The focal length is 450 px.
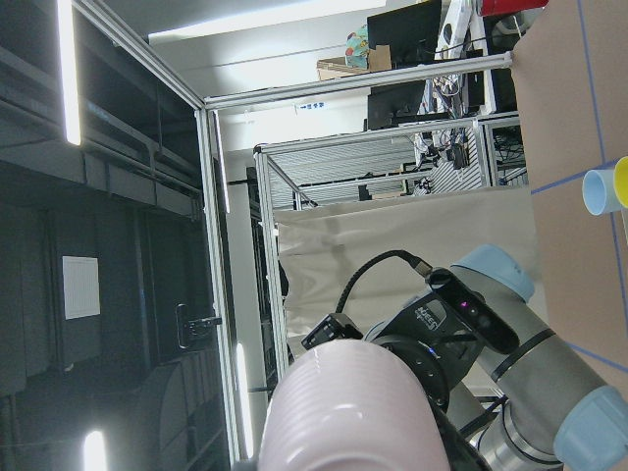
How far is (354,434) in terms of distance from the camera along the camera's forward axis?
0.486 feet

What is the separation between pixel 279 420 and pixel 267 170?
188.8cm

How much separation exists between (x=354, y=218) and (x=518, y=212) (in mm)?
637

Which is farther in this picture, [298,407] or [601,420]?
[601,420]

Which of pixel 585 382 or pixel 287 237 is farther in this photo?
pixel 287 237

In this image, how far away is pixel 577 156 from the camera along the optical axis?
97.4cm

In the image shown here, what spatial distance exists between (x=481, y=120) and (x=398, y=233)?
1.899ft

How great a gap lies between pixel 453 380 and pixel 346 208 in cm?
155.1

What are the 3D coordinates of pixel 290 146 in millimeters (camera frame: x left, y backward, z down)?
(113, -2120, -408)

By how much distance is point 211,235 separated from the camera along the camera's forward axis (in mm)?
1347

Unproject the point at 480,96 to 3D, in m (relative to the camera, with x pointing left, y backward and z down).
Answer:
(-0.705, -1.938, -0.587)

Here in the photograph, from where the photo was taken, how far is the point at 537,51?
110.5 cm

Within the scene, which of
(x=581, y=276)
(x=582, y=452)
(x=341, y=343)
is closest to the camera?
(x=341, y=343)

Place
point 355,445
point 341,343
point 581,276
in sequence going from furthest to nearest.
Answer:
1. point 581,276
2. point 341,343
3. point 355,445

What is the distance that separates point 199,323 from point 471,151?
1350mm

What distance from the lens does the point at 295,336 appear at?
1875mm

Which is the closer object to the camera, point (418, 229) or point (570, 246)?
point (570, 246)

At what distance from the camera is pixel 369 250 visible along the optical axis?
1.861 metres

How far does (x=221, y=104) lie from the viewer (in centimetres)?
136.0

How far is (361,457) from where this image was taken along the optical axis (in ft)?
0.471

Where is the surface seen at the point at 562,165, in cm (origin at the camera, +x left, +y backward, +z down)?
(-57.2, -104.7, -15.9)

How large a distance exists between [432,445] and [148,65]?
108.2cm

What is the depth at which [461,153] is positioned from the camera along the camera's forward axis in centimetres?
206.3
